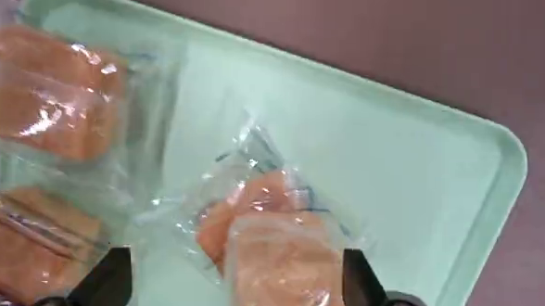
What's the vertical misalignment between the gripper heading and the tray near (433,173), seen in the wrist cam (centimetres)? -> Up: 1.1 cm
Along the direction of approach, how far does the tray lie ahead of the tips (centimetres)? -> 11.0 cm
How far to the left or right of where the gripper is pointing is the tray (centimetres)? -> Right: 13.4 cm
